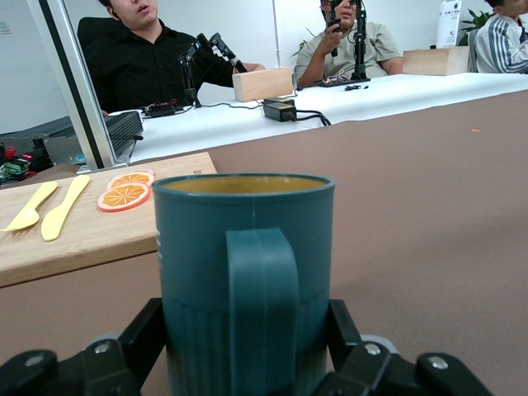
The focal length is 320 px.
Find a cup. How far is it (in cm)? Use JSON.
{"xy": [244, 238], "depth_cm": 9.9}
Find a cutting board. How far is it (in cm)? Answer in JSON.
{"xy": [96, 237], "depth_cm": 28.9}
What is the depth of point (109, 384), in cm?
8.5
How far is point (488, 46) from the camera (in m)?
1.444
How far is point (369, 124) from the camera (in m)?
0.609
